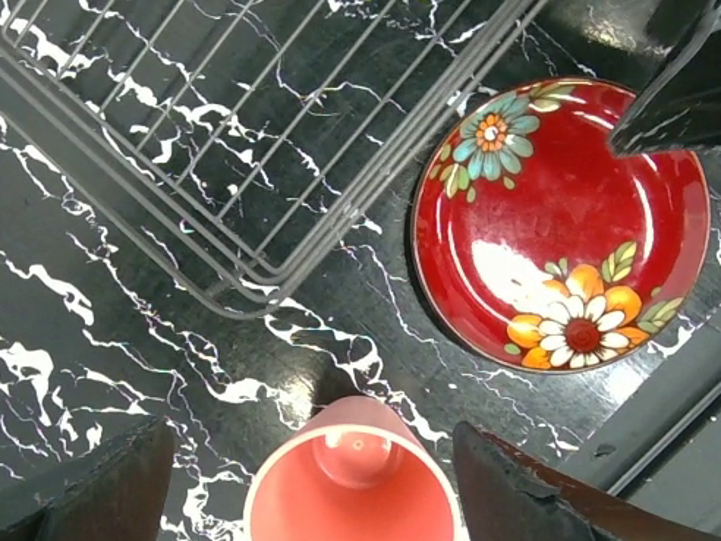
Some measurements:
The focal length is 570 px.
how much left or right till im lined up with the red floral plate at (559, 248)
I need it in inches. right 5.3
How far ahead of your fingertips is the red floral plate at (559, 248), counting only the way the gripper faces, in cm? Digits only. 17.3
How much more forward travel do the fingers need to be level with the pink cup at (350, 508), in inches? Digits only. 2.6
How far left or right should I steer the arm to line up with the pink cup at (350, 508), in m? right 0.018
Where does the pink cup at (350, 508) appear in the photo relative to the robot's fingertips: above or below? below
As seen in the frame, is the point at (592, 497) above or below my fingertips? below
